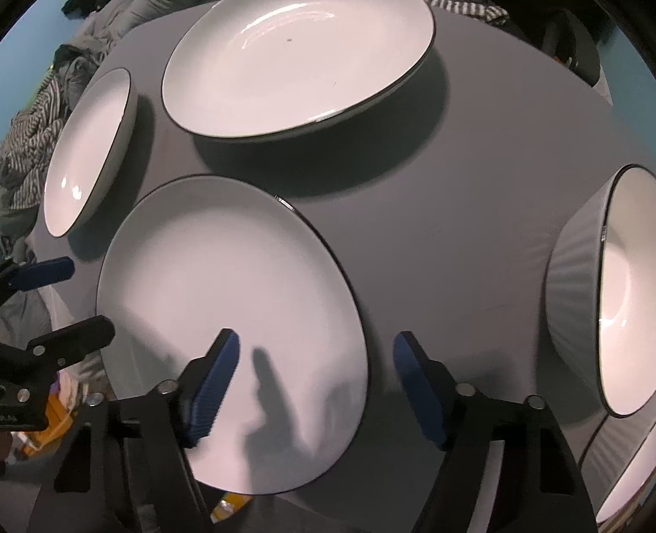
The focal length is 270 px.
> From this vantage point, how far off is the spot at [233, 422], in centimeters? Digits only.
14.0
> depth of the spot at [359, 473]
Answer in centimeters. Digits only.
13.8
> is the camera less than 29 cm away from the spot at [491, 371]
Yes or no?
yes
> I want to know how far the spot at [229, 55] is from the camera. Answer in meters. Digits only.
0.141
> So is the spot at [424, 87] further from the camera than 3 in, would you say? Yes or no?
yes
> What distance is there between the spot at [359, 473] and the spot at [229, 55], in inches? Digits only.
12.1
